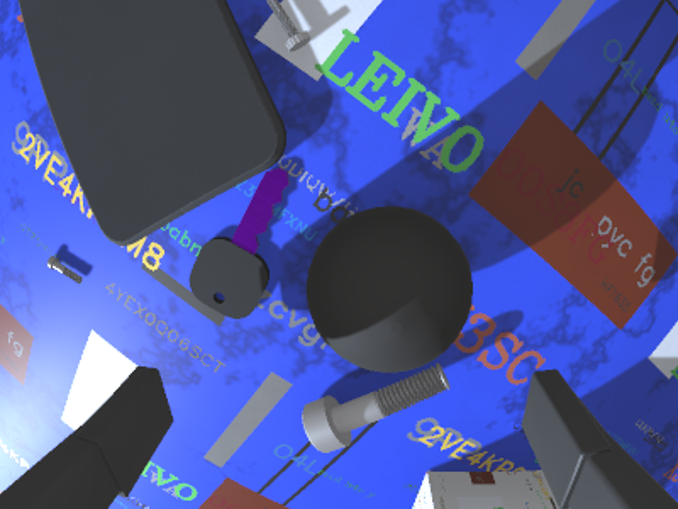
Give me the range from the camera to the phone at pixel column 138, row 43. The depth is 4.0 in.
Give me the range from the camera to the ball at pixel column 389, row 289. The depth is 3.3 in.
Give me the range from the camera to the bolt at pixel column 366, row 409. The depth is 5.0 in.
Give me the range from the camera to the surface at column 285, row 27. The depth is 4.0 in.
